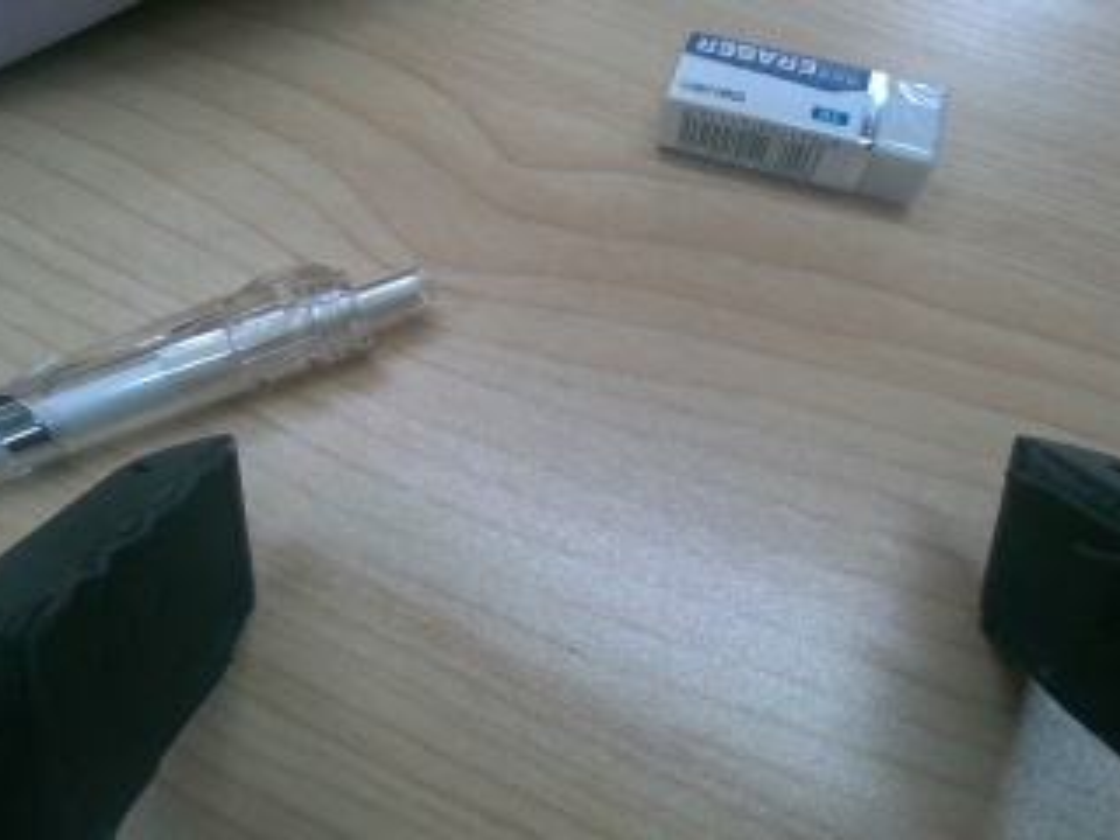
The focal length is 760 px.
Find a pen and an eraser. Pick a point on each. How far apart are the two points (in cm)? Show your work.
Pen: at (106, 404), depth ≈ 10.1 cm
Eraser: at (803, 110), depth ≈ 12.1 cm
Difference across the image ≈ 11.0 cm
Depth difference = 12.1 - 10.1 = 2.0 cm
Straight-line distance = √(difference across the image² + depth difference²) = √(11.0² + 2.0²) = 11.2 cm
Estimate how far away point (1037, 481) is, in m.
0.077
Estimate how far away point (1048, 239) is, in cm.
12.3
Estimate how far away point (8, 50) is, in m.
0.129
